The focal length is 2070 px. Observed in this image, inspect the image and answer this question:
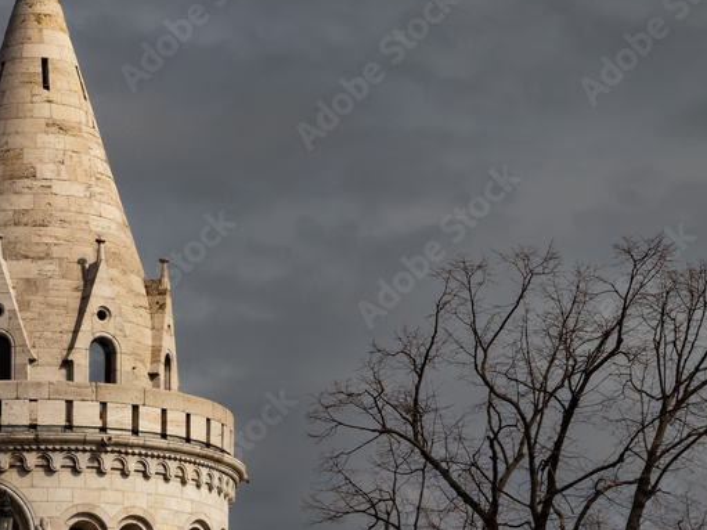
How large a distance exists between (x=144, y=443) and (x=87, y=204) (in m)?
6.55

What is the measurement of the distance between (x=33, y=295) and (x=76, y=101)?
5346 millimetres

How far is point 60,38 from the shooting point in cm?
4970

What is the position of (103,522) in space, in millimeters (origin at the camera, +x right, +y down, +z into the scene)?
(-5300, 5449, 43722)

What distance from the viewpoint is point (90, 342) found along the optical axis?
46.2 m

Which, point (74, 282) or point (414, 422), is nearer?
point (414, 422)

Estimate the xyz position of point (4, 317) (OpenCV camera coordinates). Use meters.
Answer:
(-7.74, 1.17, 45.81)

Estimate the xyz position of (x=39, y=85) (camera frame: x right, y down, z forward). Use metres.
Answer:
(-7.39, -4.23, 48.64)

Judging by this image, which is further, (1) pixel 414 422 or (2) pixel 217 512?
(2) pixel 217 512

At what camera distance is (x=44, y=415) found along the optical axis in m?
43.9

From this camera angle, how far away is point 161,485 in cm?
4468

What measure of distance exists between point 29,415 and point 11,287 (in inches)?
142

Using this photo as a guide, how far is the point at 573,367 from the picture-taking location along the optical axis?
71.7ft

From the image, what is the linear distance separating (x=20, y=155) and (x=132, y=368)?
569 cm

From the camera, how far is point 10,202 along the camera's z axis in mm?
47340

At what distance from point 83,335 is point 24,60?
7.29 m

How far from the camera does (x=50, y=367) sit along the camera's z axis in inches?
1802

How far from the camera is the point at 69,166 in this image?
48019 mm

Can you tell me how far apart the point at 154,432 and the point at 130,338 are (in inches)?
124

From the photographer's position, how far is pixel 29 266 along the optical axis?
4659cm
